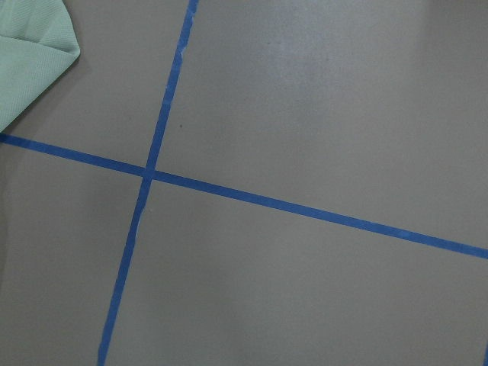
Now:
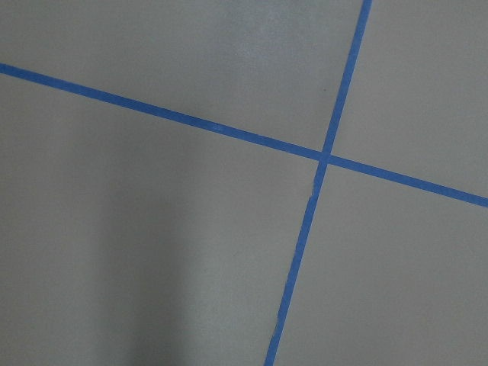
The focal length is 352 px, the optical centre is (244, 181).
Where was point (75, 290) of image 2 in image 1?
out of view
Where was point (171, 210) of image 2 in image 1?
[361, 319]
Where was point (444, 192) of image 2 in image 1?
out of view
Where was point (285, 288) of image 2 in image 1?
out of view
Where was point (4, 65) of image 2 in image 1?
[197, 182]
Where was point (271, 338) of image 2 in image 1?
out of view
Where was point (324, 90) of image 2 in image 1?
out of view
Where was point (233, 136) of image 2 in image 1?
[419, 241]
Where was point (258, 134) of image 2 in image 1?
[443, 239]
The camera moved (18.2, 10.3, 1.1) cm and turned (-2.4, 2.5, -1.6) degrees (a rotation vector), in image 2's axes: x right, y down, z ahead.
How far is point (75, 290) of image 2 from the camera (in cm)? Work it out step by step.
Match in image 1: out of view, so can't triangulate
Depth ≈ 37.0 cm
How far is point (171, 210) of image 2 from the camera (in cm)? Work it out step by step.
Match in image 1: (361, 319)
Lens distortion: small
With the camera's turn undone = (361, 319) rotated by (2.4, -2.5, 1.6) degrees = (339, 303)
Disparity in x = 339 - 171 = 168 px
Pixels from centre = 339 - 244 = 95 px
Depth = (focal length × move right - pixels from centre × move ahead) / disparity = (352 × 18.2 - 95 × 1.1) / 168 = (6406.4 - 104.5) / 168 = 6301.9 / 168 = 37.5 cm
